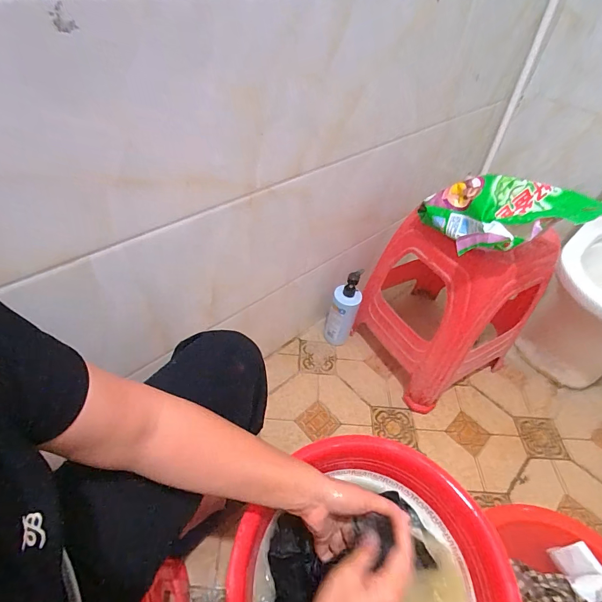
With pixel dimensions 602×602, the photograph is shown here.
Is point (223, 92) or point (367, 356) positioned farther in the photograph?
point (367, 356)

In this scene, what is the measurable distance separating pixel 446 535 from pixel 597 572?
40.0 centimetres

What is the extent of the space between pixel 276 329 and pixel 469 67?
84.1cm

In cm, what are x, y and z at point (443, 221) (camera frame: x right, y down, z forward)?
(29.4, -16.3, 74.4)

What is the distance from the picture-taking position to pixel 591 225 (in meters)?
1.03

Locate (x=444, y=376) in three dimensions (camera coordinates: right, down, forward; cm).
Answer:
(36.8, 19.4, 91.7)

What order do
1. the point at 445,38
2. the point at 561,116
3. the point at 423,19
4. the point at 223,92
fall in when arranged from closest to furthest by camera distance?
1. the point at 223,92
2. the point at 423,19
3. the point at 445,38
4. the point at 561,116

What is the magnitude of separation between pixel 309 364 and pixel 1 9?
3.073ft

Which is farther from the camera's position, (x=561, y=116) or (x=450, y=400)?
(x=561, y=116)

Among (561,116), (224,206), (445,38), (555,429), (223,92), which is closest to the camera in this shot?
(223,92)

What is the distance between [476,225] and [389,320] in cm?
37.7

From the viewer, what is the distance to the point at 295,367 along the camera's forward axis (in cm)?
108.2

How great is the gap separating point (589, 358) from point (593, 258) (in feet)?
0.97

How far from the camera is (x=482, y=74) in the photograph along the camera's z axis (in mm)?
998

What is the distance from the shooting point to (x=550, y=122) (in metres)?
1.23

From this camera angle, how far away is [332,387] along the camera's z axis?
1.05 meters

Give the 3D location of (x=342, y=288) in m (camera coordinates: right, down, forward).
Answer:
(0.118, -0.035, 1.012)

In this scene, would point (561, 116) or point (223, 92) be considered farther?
point (561, 116)

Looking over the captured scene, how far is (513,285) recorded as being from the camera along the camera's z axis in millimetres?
756

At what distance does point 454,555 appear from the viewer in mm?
523

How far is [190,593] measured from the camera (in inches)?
27.97

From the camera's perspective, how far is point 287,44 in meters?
0.56

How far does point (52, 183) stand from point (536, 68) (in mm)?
1425
